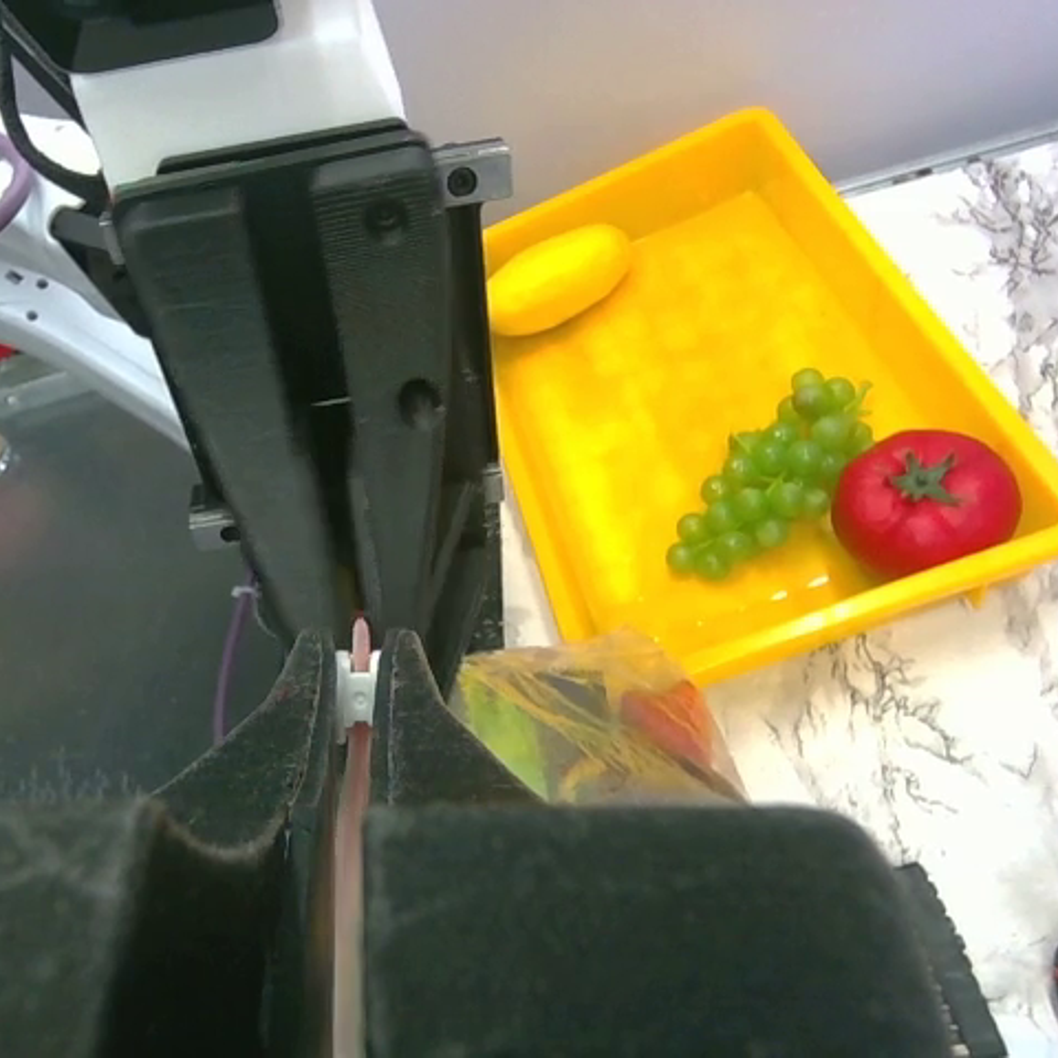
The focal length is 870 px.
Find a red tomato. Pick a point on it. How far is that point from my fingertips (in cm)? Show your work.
Where the fingertips would meet: at (369, 648), depth ~ 14.9 cm
Red tomato: at (931, 497), depth ~ 41.1 cm
Ahead = object depth - fingertip depth = 41.1 - 14.9 = 26.2 cm
Right of the fingertips ~ 25.8 cm
Down from the fingertips ~ -3.7 cm
Distance = sqrt(ahead**2 + right**2 + down**2) = sqrt(26.2**2 + 25.8**2 + (-3.7)**2) = 37.0 cm
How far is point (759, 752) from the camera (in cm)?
44.8
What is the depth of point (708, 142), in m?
0.596
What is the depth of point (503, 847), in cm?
3.3
